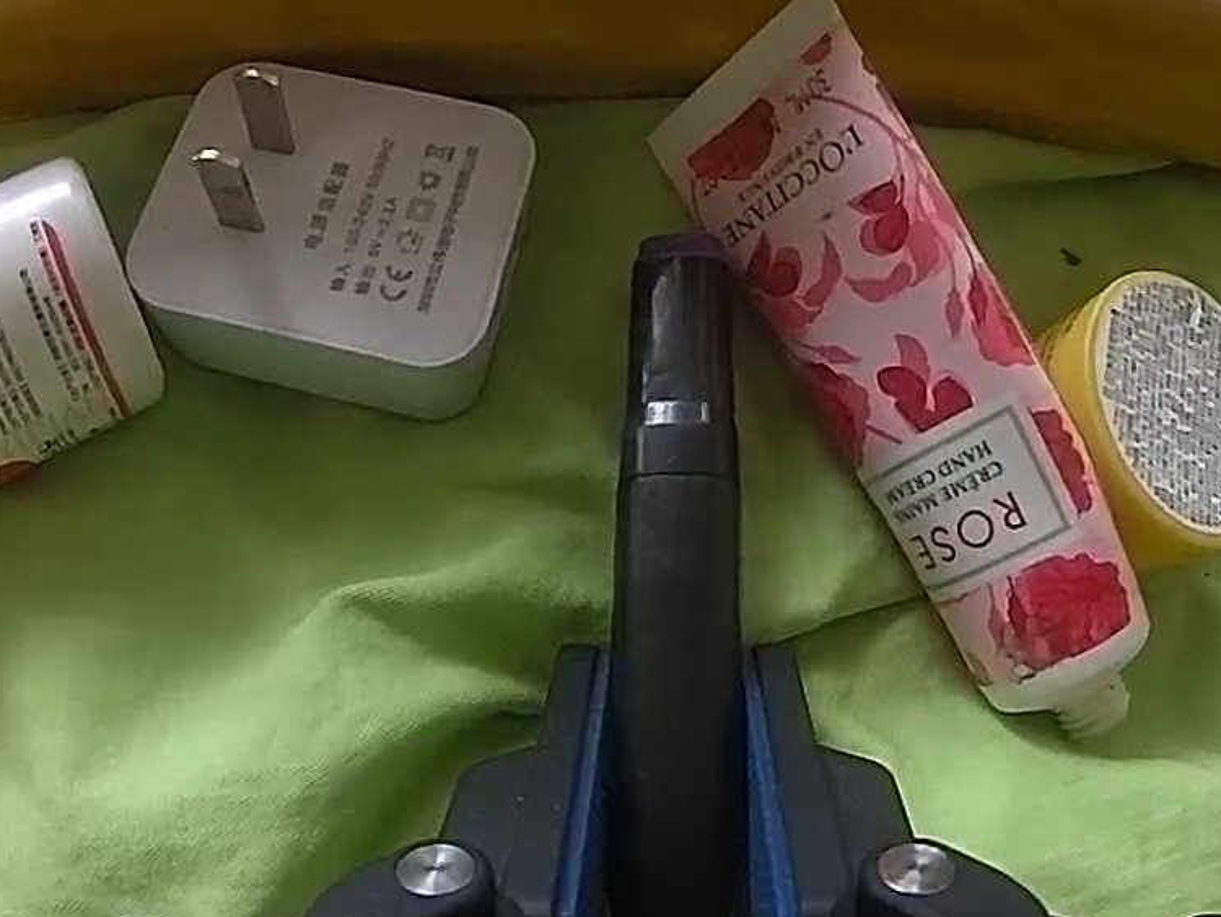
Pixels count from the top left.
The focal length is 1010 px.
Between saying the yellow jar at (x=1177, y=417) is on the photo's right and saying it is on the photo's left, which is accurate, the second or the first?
the first
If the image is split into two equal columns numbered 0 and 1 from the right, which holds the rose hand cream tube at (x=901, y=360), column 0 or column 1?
column 0
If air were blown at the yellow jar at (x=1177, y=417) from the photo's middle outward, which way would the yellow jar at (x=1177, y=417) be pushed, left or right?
right
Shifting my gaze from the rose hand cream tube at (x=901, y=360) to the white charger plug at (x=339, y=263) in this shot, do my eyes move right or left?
left
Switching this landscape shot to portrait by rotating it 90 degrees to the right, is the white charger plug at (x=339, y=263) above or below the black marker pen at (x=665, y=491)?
above
